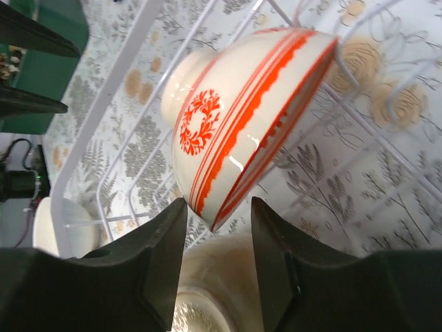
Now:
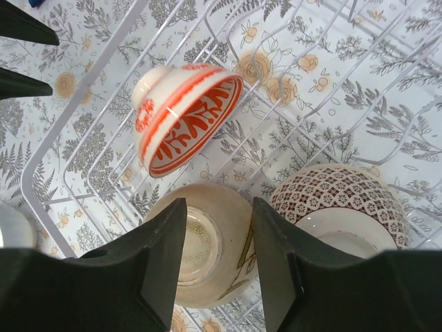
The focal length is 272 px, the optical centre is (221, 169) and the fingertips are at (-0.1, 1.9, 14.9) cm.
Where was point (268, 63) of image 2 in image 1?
[377, 58]
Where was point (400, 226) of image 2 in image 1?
out of view
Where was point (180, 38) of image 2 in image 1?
[246, 20]
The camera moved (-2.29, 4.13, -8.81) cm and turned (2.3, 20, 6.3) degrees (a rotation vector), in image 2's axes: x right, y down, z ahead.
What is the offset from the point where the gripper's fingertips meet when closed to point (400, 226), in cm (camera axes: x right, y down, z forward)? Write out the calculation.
Match in image 1: out of view, so can't triangulate
Depth by eye ≈ 18.0 cm
Right of the camera ≈ 12.0 cm
Down from the camera ≈ 3.8 cm
From the fingertips = (right, down, depth) - fingertips = (12.0, 3.8, 18.0) - (-0.1, 1.9, 14.9) = (12.1, 1.9, 3.1) cm
Would the fingertips close on that exact spot? no
